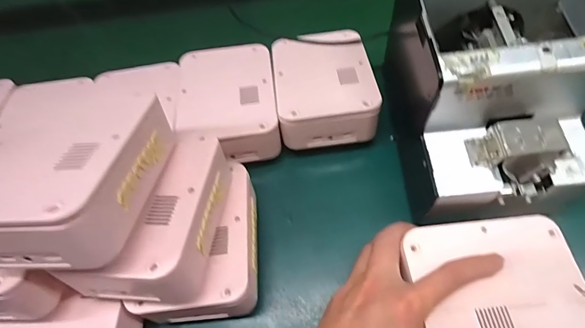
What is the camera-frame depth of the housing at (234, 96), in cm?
37.8
